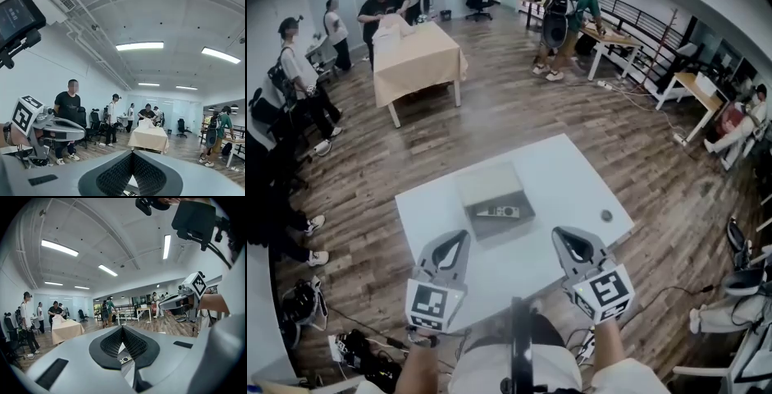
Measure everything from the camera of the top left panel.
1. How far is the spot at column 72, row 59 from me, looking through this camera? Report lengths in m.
I'd say 2.386 meters.
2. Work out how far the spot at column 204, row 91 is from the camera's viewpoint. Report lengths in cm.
429.1 centimeters from the camera.
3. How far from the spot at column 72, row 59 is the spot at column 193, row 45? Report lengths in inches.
approx 152.3 inches
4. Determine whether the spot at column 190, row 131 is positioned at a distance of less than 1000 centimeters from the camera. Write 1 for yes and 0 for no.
1
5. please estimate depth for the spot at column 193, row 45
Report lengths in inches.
The camera is 84.8 inches from the spot at column 193, row 45.
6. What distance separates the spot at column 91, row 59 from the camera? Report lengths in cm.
The depth is 309.1 centimeters.
